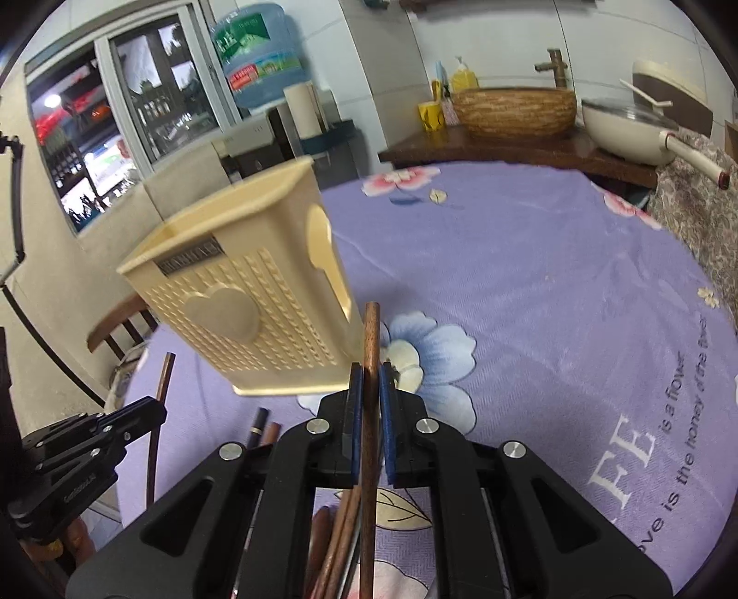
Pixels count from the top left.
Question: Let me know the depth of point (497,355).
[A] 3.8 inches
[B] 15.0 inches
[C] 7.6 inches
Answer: [C] 7.6 inches

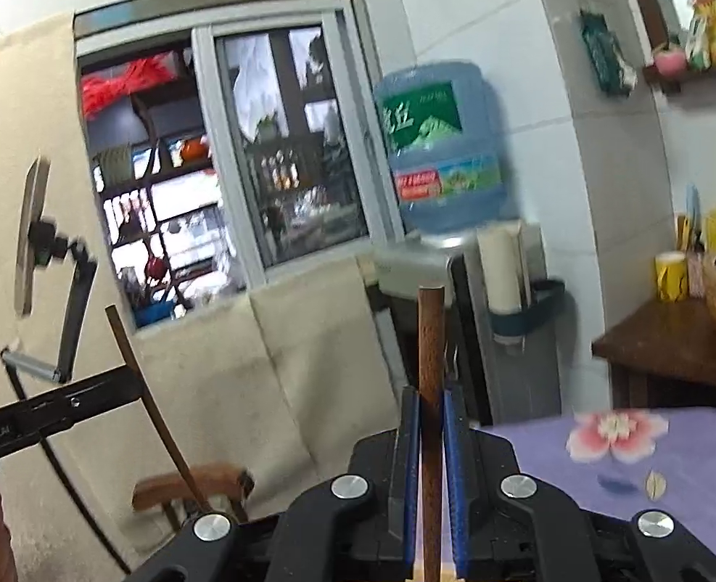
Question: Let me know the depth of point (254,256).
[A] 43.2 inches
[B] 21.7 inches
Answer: [A] 43.2 inches

